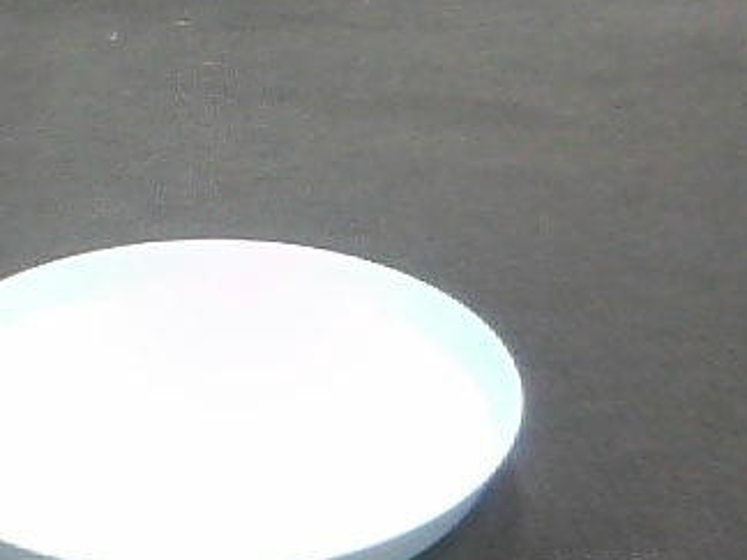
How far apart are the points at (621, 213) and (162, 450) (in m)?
0.275
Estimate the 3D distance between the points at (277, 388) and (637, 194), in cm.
25.1
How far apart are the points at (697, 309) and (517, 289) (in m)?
0.065
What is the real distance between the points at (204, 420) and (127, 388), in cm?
3.3
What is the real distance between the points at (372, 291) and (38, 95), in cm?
35.9
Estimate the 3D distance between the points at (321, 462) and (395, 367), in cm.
6.2
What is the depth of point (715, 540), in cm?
29.5
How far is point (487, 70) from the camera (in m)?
0.712
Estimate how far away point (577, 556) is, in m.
0.291
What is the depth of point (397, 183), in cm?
54.1
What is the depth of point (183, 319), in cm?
40.5
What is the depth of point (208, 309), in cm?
41.5
